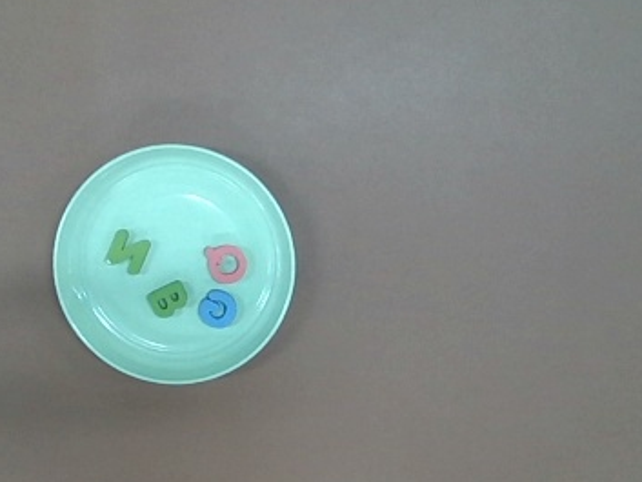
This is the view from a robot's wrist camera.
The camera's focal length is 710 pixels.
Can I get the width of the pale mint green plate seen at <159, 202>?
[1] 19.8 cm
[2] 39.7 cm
[1] 19.8 cm

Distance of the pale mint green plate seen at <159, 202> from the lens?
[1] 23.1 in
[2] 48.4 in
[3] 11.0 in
[1] 23.1 in

